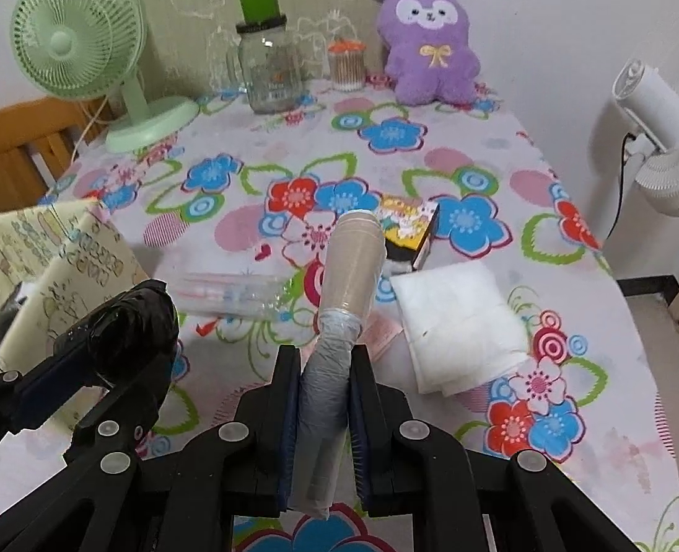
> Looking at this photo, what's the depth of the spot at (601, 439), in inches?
7.2 inches
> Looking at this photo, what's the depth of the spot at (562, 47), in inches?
20.5 inches
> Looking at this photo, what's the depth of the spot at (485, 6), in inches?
19.3 inches
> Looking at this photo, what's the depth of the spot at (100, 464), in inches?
2.4 inches
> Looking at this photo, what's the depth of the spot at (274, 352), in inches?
10.1 inches
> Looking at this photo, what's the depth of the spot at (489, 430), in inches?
8.0 inches
